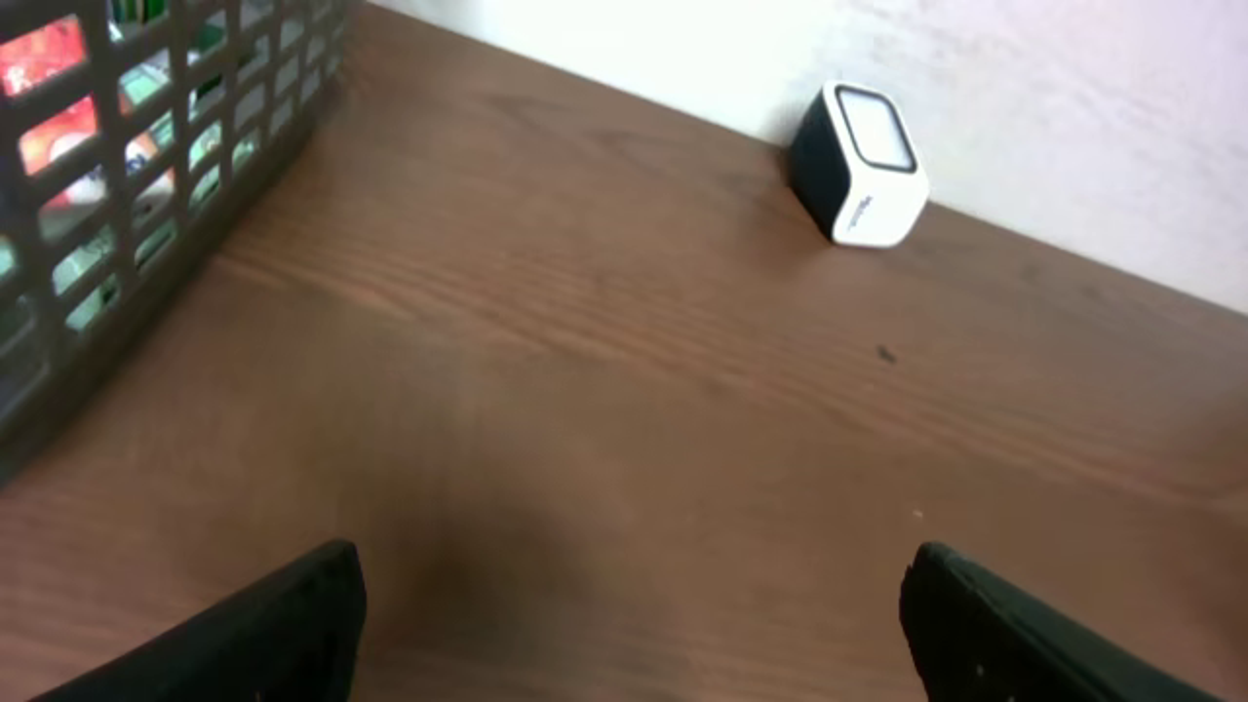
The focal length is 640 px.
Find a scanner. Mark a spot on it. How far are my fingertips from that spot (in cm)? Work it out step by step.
Where the fingertips would meet: at (622, 575), depth ~ 9.5 cm
Scanner: at (858, 164), depth ~ 49.6 cm
Forward = object depth - fingertip depth = 49.6 - 9.5 = 40.1 cm
Right of the fingertips ~ 18.1 cm
Down from the fingertips ~ -18.0 cm
Straight-line distance = sqrt(forward**2 + right**2 + down**2) = sqrt(40.1**2 + 18.1**2 + (-18.0)**2) = 47.5 cm
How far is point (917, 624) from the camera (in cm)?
9.1
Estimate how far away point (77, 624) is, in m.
0.196
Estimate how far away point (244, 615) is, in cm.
7.1
